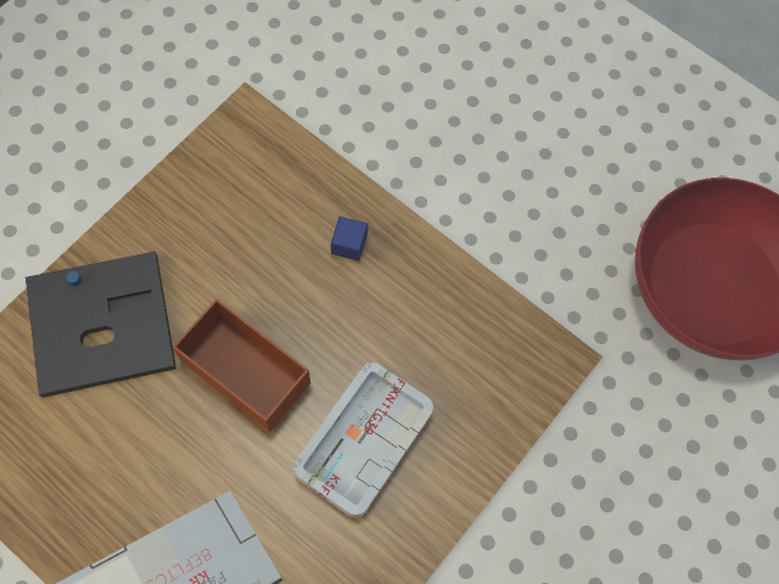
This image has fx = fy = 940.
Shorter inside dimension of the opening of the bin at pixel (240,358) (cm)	5 cm
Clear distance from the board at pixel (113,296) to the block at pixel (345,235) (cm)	14 cm
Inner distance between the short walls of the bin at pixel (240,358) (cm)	9 cm
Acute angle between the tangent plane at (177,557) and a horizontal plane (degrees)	21 degrees
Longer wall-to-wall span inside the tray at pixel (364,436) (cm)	9 cm
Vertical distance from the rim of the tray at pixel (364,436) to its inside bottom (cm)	1 cm
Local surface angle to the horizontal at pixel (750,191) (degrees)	81 degrees
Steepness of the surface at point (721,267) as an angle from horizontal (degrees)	0 degrees
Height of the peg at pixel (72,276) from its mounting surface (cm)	1 cm
